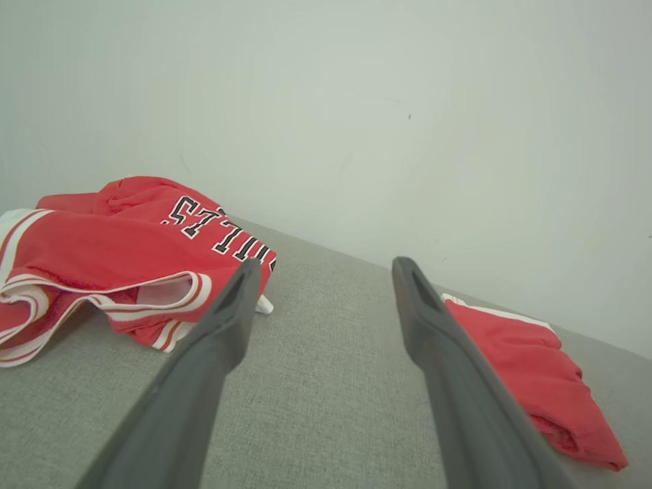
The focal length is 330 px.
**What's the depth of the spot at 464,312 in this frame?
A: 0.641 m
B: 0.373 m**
B

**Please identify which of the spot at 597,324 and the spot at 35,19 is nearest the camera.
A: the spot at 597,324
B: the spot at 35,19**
B

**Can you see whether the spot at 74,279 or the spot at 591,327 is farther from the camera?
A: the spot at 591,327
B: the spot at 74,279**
A

